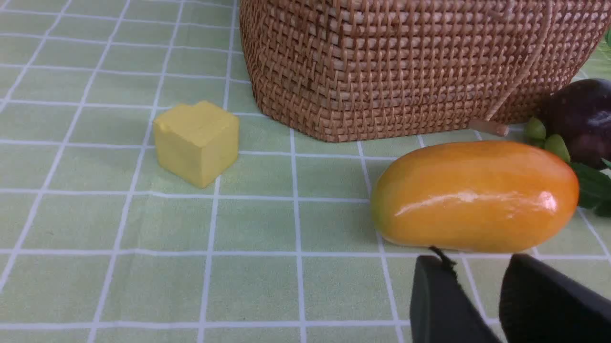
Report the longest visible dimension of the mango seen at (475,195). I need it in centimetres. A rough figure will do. My estimate is 11 cm.
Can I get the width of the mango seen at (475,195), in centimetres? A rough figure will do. 6 cm wide.
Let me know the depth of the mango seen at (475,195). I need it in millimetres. The depth is 211 mm.
